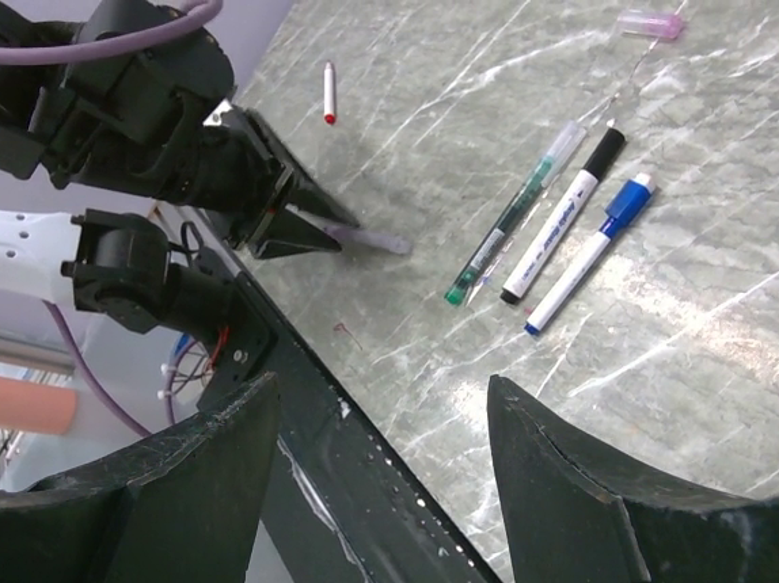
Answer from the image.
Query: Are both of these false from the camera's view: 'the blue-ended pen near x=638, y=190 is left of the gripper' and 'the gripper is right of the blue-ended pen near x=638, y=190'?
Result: yes
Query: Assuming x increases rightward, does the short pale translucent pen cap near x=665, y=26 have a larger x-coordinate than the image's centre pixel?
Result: yes
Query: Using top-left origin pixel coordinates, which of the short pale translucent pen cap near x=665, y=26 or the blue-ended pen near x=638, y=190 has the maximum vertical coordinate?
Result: the blue-ended pen
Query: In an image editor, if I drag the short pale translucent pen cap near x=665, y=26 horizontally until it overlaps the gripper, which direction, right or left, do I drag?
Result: left
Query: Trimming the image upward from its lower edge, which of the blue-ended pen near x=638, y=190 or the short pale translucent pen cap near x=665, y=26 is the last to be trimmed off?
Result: the short pale translucent pen cap
